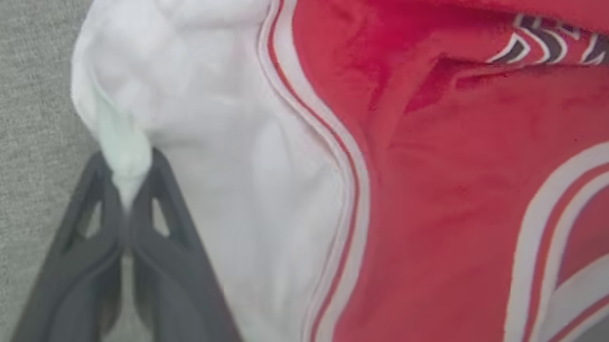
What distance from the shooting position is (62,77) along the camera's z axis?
18.1 cm

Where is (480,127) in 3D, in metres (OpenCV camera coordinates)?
(0.066, -0.018, 0.237)

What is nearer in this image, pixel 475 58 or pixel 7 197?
pixel 7 197

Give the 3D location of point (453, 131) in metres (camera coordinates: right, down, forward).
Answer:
(0.055, -0.016, 0.232)

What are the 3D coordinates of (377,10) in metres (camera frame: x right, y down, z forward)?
(0.027, -0.062, 0.221)

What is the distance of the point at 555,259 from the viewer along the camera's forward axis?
9.21 inches

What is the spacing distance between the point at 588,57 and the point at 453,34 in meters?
0.060

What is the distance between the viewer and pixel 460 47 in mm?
230

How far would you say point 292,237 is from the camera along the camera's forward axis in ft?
0.589

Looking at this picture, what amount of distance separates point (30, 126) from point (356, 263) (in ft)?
0.387

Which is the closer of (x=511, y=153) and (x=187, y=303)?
(x=187, y=303)

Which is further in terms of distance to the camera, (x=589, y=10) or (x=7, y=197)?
(x=589, y=10)

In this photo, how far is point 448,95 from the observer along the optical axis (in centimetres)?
23.4

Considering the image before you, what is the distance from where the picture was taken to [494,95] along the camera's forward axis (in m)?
0.243

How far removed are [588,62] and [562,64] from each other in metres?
0.011

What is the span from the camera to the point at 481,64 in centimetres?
23.8

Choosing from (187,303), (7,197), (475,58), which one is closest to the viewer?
(187,303)

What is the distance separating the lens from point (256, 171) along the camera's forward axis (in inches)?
6.98

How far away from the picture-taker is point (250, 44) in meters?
0.191

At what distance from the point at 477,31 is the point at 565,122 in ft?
0.174

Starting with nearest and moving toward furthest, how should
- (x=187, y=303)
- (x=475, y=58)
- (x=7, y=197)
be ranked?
(x=187, y=303)
(x=7, y=197)
(x=475, y=58)

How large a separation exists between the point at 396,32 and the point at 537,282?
103mm

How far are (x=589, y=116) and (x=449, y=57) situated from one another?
68 millimetres
